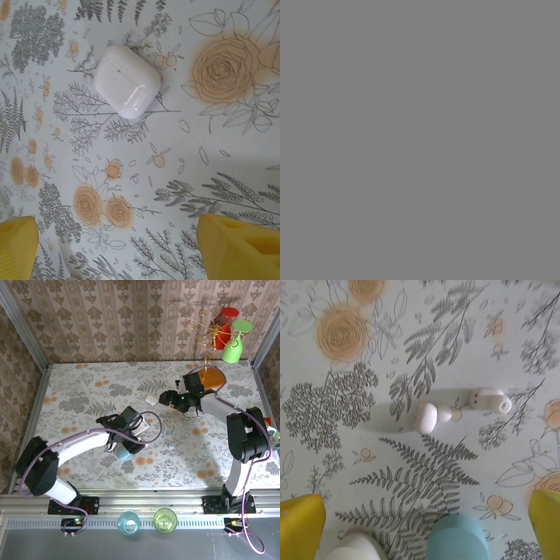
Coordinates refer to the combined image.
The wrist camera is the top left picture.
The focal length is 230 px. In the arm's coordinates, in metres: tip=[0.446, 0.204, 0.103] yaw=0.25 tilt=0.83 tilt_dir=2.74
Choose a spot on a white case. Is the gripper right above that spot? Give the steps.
White case: at (128, 80)
Spot straight below the gripper: (198, 191)
Gap right in the image ≈ -0.041 m
Gap up in the image ≈ 0.082 m
Image right, in the arm's axes = (cos(yaw), sin(yaw)) = (cos(0.25), sin(0.25)) = (0.969, 0.247)
Image up, in the arm's axes = (-sin(yaw), cos(yaw)) = (-0.247, 0.969)
Move = gap right * image right + gap up * image up = -0.041 * (0.969, 0.247) + 0.082 * (-0.247, 0.969) = (-0.060, 0.069) m
New position = tip + move = (0.446, 0.204) + (-0.060, 0.069) = (0.386, 0.273) m
Length of the move = sqrt((-0.060)^2 + 0.069^2) = 0.091 m
Lined up (within 0.02 m)? 0.091 >= 0.02, so no
